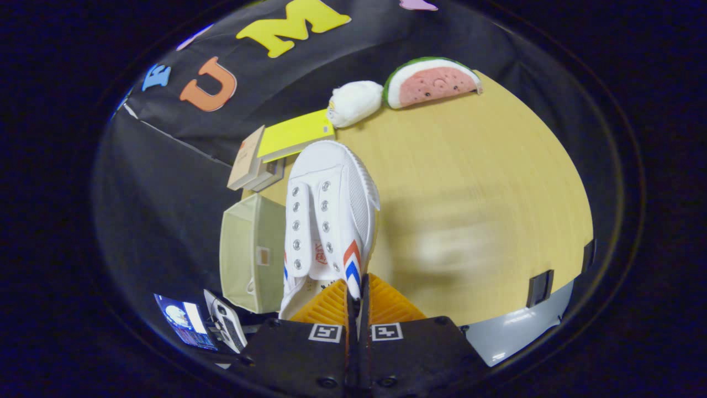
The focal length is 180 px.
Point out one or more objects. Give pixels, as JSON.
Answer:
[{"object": "pale green storage box", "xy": [252, 251]}, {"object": "white plush", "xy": [353, 101]}, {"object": "yellow book", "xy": [295, 134]}, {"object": "white shoe", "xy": [331, 215]}, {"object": "cardboard box", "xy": [249, 161]}, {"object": "watermelon plush", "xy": [431, 82]}]

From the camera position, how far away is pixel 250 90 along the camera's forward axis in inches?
16.70
